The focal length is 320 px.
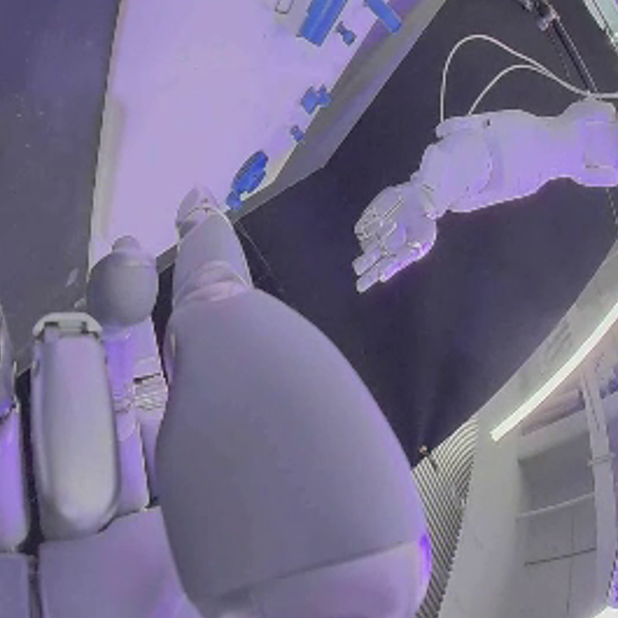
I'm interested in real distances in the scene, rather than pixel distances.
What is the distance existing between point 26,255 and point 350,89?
57.4 centimetres

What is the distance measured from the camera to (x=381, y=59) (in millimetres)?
561

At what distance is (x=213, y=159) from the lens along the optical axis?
12.15 inches

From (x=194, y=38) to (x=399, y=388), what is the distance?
1260mm

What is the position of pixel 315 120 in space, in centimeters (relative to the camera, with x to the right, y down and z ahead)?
(2.4, -25.9, 51.8)

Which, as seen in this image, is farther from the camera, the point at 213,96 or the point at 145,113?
the point at 213,96

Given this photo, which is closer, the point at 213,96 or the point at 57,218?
the point at 57,218

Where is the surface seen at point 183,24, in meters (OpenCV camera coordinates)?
(-0.062, -0.134, 0.144)

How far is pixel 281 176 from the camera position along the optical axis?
620 mm

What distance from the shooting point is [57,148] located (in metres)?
0.127

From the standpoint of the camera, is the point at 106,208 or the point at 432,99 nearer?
the point at 106,208

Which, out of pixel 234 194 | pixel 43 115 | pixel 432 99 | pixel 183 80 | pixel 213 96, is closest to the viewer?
pixel 43 115

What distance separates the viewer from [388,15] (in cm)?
28.6

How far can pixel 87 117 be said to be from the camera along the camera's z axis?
0.134 metres

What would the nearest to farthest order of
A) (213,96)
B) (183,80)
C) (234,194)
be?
1. (183,80)
2. (213,96)
3. (234,194)

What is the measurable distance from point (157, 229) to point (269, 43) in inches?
7.74

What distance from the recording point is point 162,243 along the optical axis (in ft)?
1.157

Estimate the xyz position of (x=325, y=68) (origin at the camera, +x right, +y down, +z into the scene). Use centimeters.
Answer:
(3.5, -24.0, 36.4)

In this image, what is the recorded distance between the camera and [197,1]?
13.9 cm

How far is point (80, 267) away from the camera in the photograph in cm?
22.7

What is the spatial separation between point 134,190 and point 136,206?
23mm

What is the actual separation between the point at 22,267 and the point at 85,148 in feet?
0.288

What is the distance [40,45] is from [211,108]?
15.9 cm
